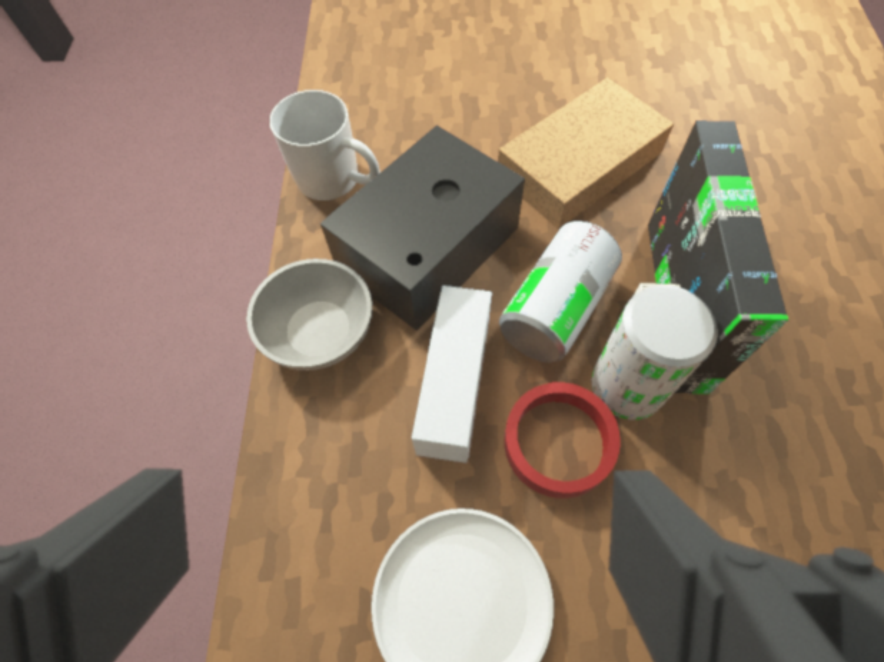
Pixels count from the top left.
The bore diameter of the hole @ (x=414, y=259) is 1.4 cm.
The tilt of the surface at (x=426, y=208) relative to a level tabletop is 0°.
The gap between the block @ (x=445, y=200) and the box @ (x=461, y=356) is 0.6 cm.
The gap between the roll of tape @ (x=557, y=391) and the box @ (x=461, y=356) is 2.8 cm.
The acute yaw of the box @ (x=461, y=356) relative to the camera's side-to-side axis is 80°.
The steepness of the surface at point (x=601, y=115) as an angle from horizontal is 0°.
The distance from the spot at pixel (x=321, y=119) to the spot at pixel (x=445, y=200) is 18.7 cm.
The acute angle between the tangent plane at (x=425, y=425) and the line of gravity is 90°.
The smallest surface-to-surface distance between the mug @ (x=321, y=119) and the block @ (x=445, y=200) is 2.5 cm.
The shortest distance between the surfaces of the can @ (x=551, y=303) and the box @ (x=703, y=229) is 4.3 cm.
